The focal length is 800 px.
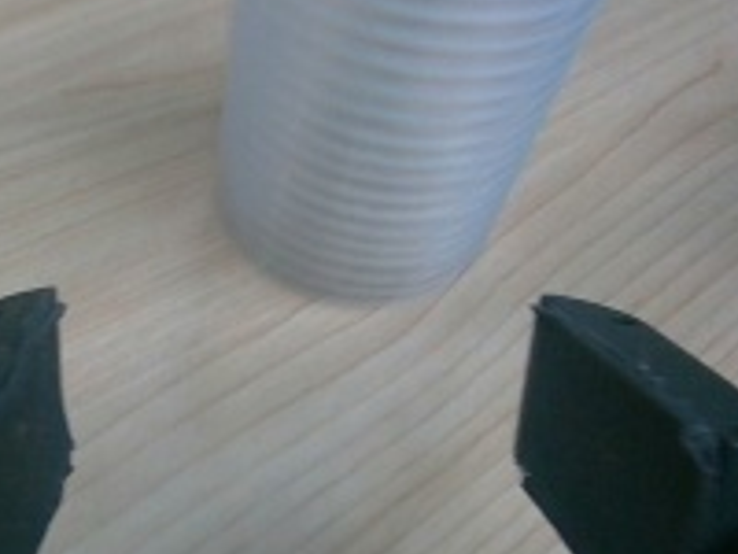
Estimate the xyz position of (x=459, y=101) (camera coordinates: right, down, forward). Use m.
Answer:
(0.015, -0.031, 0.149)

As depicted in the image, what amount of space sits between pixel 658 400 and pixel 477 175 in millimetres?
93

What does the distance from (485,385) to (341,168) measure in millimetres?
60

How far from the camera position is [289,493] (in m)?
0.157

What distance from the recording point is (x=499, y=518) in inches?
6.45

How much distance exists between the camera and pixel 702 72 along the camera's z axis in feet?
0.936

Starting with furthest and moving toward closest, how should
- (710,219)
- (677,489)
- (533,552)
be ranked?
(710,219)
(533,552)
(677,489)

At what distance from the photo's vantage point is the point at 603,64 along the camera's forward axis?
0.911ft

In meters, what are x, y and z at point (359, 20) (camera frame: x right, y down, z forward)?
(-0.002, -0.042, 0.138)

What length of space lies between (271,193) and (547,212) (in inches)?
3.34

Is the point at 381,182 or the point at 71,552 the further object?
the point at 381,182

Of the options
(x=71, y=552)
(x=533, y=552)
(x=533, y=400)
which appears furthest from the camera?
(x=533, y=552)

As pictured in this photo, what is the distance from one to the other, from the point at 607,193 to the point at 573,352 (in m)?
0.151

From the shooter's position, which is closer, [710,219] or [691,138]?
[710,219]

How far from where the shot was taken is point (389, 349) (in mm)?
186

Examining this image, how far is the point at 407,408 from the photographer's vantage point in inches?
6.93

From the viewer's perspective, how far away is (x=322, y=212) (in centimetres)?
17.1

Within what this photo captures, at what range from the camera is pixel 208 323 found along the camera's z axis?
0.180 metres

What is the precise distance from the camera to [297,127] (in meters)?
0.158

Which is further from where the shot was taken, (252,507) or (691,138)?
(691,138)

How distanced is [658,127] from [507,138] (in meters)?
0.114

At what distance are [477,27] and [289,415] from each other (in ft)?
0.273

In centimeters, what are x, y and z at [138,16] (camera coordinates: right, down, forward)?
(-7.3, -8.3, 25.1)
